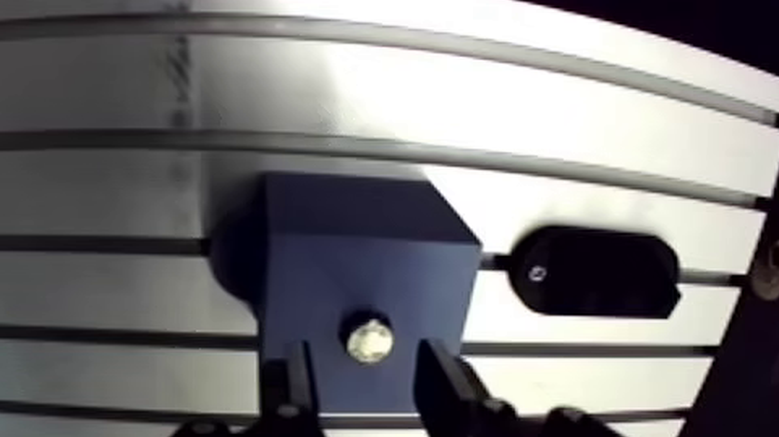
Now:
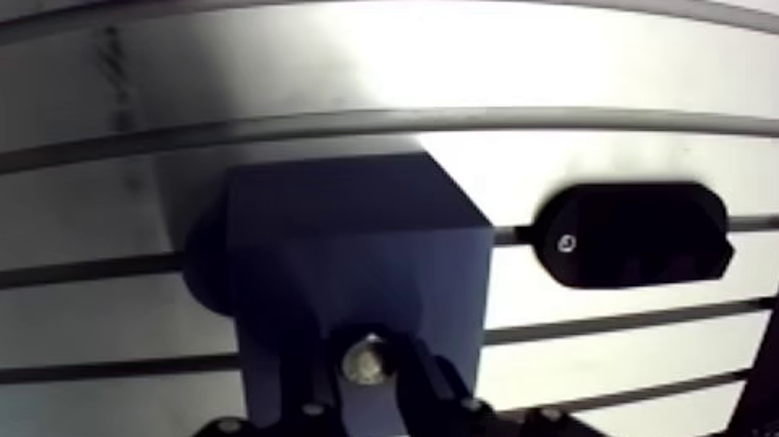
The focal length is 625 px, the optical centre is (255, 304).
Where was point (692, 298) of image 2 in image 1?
[641, 336]
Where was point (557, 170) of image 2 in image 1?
[536, 211]
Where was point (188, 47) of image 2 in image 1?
[246, 66]
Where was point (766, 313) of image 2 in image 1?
[708, 359]
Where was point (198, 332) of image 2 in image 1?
[216, 313]
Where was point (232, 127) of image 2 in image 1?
[271, 138]
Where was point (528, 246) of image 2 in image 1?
[504, 273]
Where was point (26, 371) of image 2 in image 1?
[47, 331]
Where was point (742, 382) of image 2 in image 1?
[681, 421]
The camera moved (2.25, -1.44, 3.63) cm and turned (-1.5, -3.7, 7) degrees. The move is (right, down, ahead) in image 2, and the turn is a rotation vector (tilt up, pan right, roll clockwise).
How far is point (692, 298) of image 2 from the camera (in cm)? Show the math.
In image 1: (641, 336)
Lens distortion: too large to triangulate
Depth: about 25.7 cm
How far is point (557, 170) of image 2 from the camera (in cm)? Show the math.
In image 1: (536, 211)
Lens distortion: too large to triangulate
Depth: about 22.4 cm
